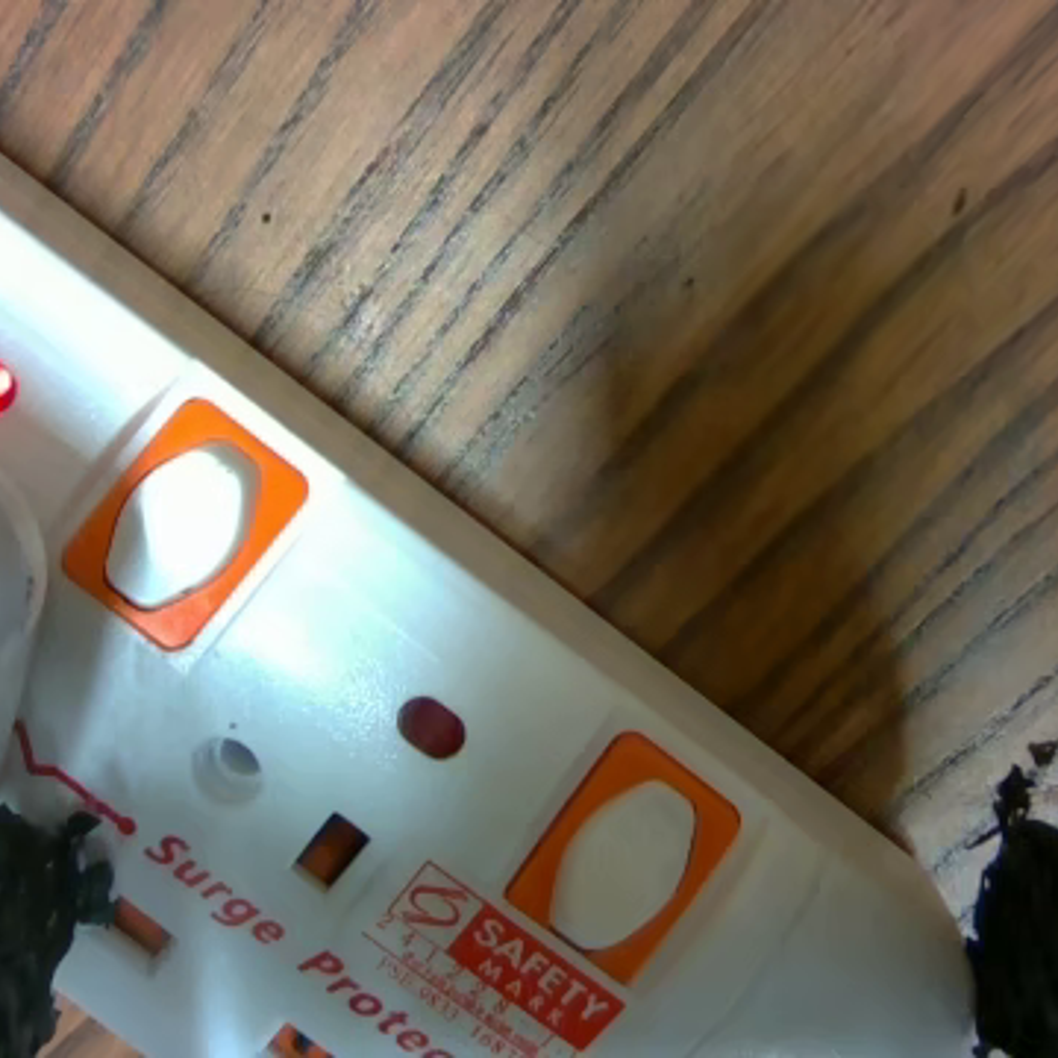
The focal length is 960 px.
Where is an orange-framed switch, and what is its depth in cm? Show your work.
Location: (639, 777)
Edges: (566, 939), (688, 770)
Apparent size = √((688 − 566)² + (939 − 770)²) = 208 px
Real size ≈ 2.1 cm
Depth = focal length × real size ÷ apparent size = 960 × 2.1 ÷ 208 = 9.7 cm
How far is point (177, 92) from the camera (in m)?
0.109
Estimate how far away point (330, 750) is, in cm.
9.5
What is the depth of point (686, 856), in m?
0.095
